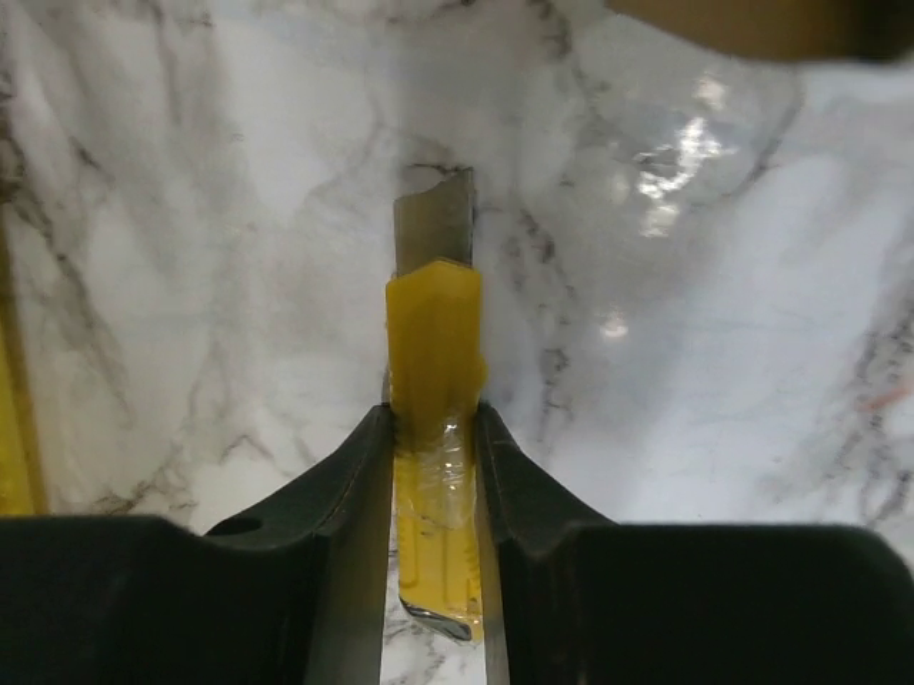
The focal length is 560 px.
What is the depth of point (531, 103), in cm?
10.8
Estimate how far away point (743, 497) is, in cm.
15.8
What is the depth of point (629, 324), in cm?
13.2
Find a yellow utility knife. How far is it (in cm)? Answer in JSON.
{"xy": [436, 288], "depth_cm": 12.2}
